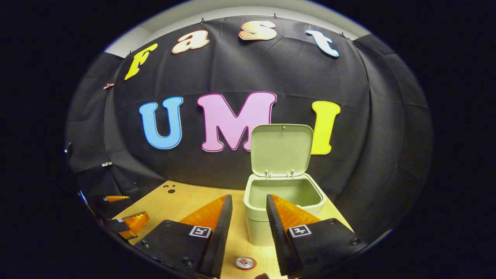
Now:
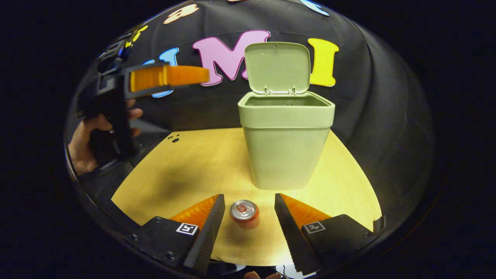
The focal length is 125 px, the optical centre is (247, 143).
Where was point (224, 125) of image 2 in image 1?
[222, 186]
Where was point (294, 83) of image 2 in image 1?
[293, 167]
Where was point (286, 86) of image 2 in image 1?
[285, 169]
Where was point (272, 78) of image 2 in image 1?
[273, 161]
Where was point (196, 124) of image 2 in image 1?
[193, 180]
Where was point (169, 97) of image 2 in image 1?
[168, 151]
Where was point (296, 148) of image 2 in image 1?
hidden
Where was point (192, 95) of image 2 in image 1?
[192, 155]
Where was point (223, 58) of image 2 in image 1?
[227, 124]
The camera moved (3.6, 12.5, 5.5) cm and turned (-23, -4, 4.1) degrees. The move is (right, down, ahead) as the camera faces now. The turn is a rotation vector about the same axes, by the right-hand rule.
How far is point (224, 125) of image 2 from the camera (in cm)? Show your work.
In image 1: (222, 186)
Lens distortion: too large to triangulate
Depth: about 71.9 cm
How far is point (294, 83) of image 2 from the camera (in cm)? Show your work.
In image 1: (293, 167)
Lens distortion: too large to triangulate
Depth: about 31.5 cm
